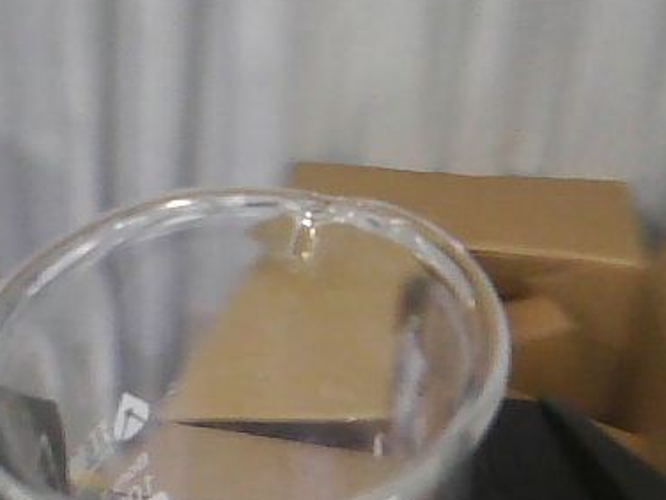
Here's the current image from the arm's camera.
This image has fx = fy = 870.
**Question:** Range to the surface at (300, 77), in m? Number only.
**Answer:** 1.28

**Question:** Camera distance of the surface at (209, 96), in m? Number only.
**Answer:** 1.30

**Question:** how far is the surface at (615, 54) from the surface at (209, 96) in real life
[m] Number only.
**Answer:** 0.57

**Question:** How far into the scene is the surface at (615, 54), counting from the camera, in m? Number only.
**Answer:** 1.20

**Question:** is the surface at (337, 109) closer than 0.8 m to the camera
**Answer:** No

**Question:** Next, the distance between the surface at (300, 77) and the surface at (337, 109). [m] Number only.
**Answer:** 0.07

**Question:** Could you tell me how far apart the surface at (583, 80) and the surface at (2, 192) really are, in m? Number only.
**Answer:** 0.90

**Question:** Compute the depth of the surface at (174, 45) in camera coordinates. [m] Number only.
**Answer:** 1.24

